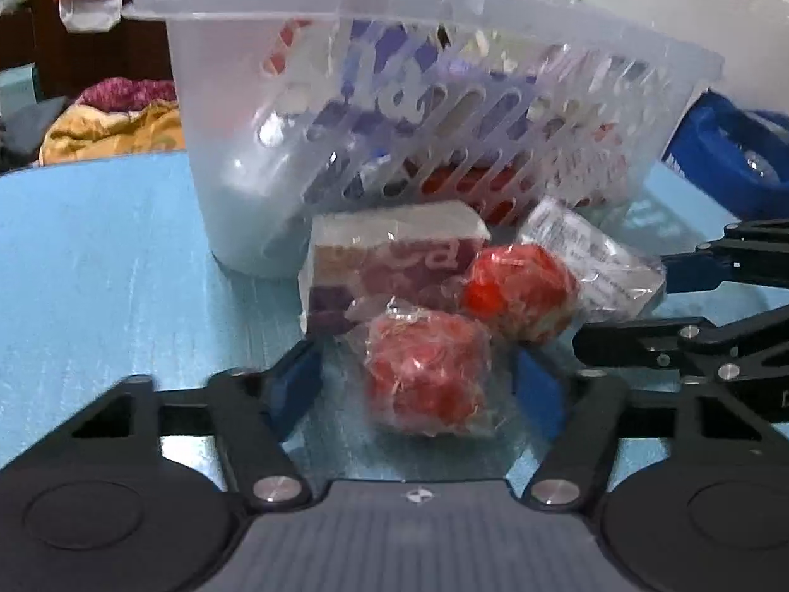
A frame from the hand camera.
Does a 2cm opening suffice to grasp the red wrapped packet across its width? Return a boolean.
False
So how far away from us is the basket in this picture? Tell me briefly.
About 15.5cm.
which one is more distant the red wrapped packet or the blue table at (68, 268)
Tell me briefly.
It would be the blue table.
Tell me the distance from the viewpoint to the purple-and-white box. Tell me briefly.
Looks like 16.9cm.
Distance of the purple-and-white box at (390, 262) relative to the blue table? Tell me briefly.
Roughly 16.0cm in a straight line.
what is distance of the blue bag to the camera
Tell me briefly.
It's 58.3cm away.
